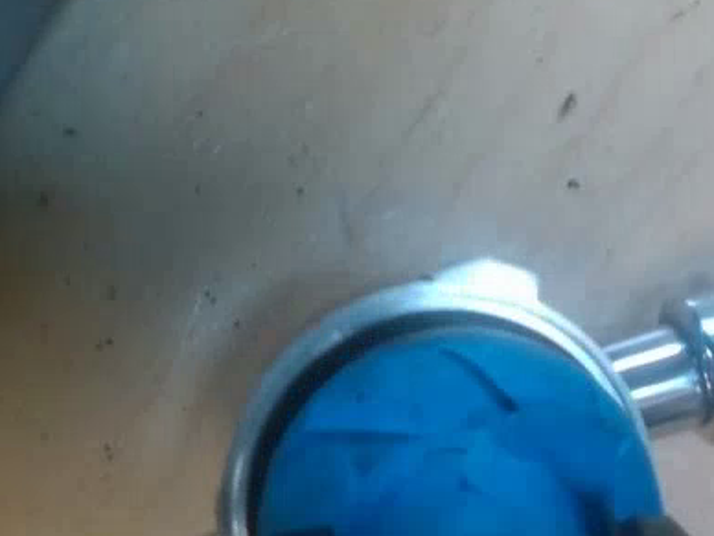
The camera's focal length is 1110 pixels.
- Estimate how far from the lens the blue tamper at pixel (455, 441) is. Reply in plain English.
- 117 millimeters or so.
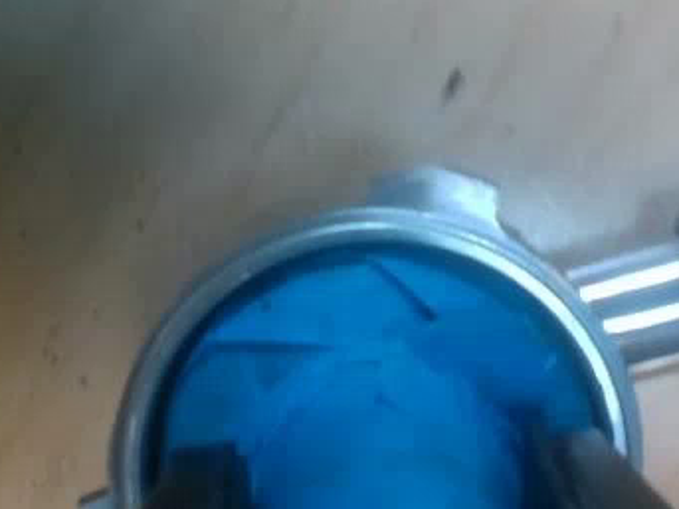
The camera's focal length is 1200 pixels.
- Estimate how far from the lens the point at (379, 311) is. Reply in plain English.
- 119 millimeters or so.
